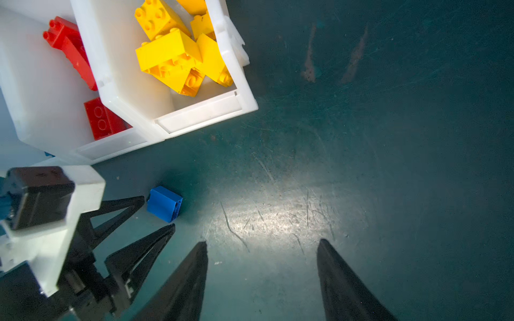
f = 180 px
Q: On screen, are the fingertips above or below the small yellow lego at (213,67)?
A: below
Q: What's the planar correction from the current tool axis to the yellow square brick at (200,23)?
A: 5.9 centimeters to the left / 11.5 centimeters up
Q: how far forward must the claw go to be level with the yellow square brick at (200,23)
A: 17.4 centimeters
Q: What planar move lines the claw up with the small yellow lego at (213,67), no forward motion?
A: 4.3 centimeters to the left / 7.5 centimeters up
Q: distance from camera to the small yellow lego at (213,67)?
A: 18.6 centimeters
